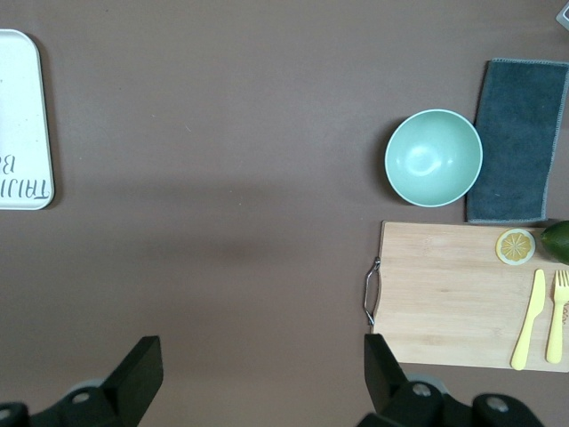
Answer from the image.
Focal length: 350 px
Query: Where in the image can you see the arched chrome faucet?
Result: not in frame
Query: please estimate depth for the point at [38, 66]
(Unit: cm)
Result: 50.9cm
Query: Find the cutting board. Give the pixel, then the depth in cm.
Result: [444, 302], 54.6cm
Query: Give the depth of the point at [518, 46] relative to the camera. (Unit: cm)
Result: 49.1cm
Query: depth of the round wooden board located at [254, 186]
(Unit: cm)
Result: not visible
